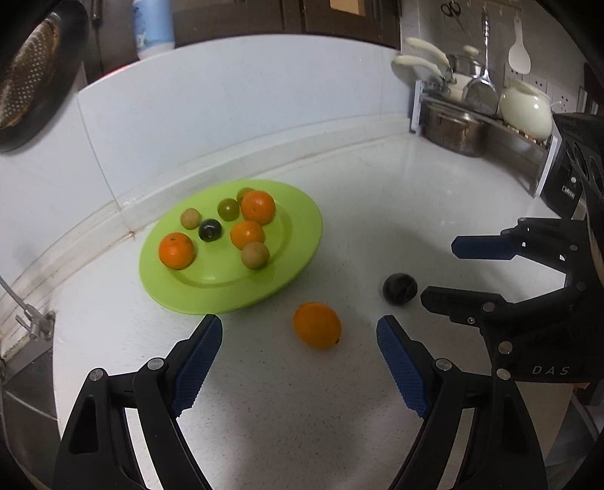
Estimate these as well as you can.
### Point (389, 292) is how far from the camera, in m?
It's about 0.180 meters away.

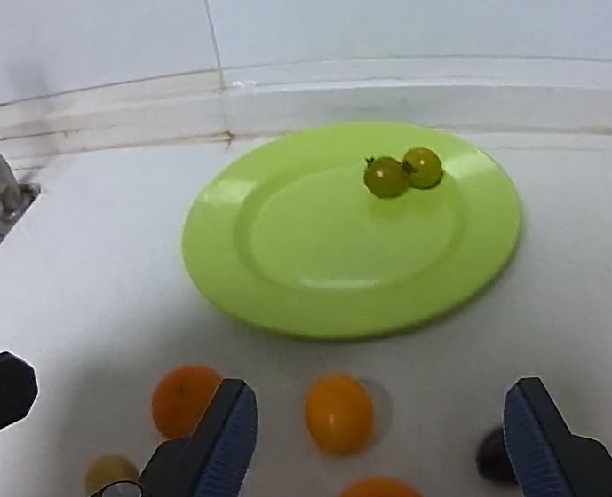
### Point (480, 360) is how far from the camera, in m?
It's about 0.264 meters away.

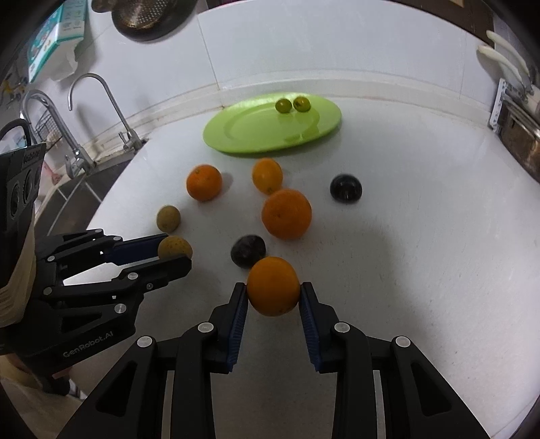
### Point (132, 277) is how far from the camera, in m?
It's about 0.099 meters away.

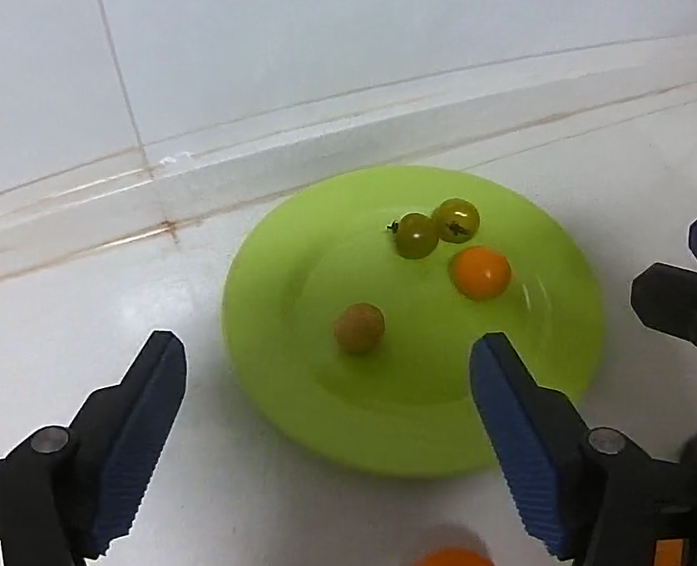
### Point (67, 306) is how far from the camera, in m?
It's about 0.302 meters away.

